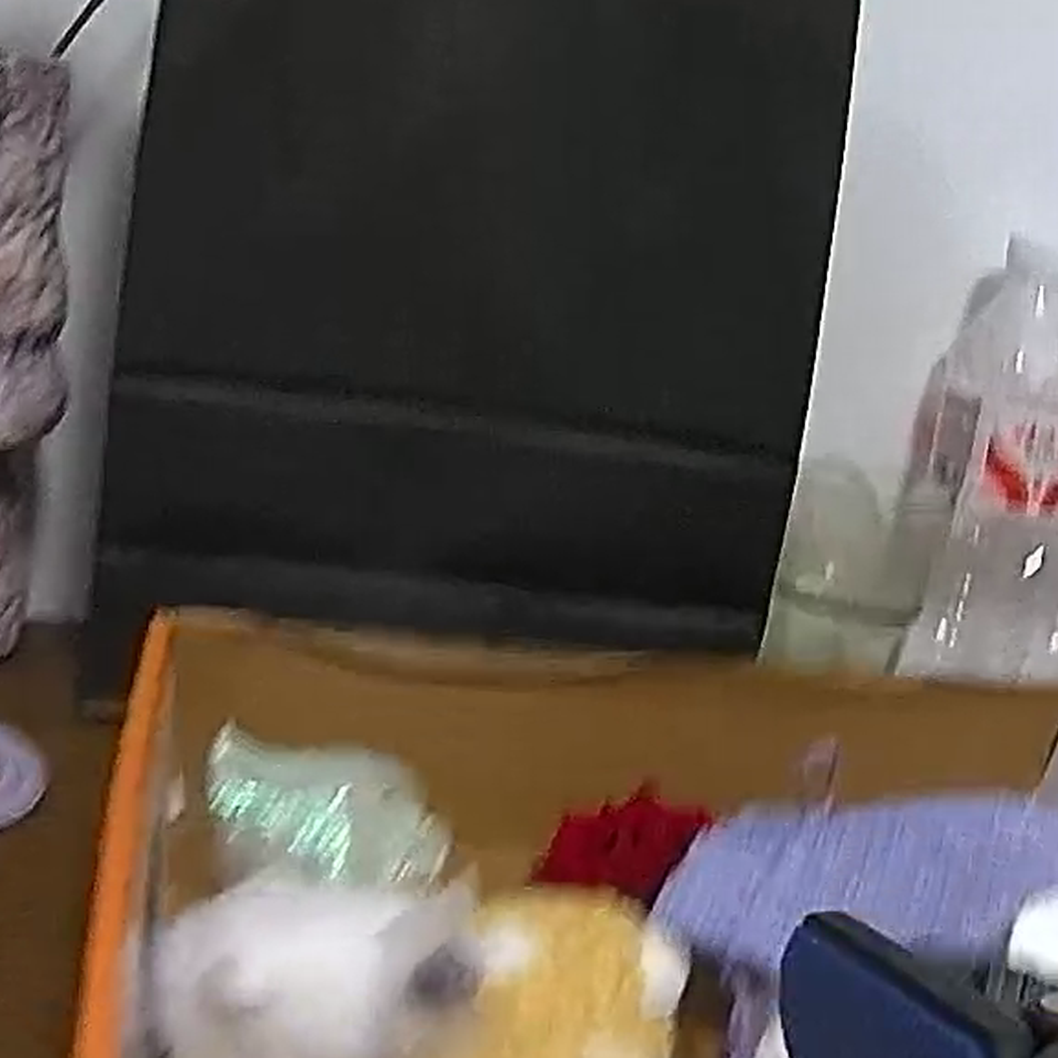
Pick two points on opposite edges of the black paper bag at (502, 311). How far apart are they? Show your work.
True size ≈ 24.8 cm
Opposite edges: (128, 260), (814, 355)
Apparent size = √((814 − 128)² + (355 − 260)²) = 693 px
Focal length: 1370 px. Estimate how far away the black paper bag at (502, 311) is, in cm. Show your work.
Distance from the camera = focal length × true size ÷ apparent size = 1370 × 24.8 ÷ 693 = 49.0 cm
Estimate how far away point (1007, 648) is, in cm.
60.3
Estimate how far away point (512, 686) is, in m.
0.43
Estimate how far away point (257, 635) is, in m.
0.42
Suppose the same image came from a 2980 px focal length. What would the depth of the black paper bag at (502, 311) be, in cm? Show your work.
Distance from the camera = focal length × true size ÷ apparent size = 2980 × 24.8 ÷ 693 = 106.6 cm
